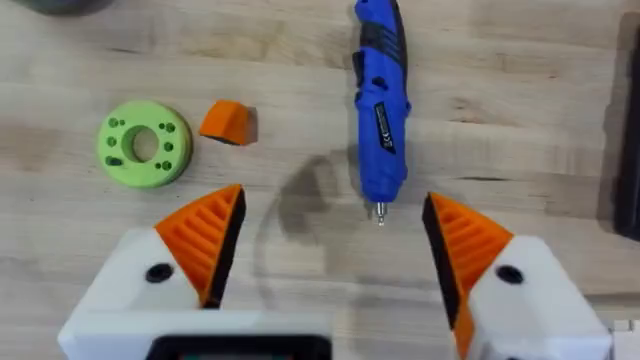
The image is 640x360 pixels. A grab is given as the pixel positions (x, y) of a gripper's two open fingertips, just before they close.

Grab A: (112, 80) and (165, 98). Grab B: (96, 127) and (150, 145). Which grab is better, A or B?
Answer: B

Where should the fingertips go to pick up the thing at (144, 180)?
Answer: [[148, 143], [157, 94]]

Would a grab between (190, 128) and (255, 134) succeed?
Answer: Yes

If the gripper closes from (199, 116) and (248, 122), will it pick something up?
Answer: Yes

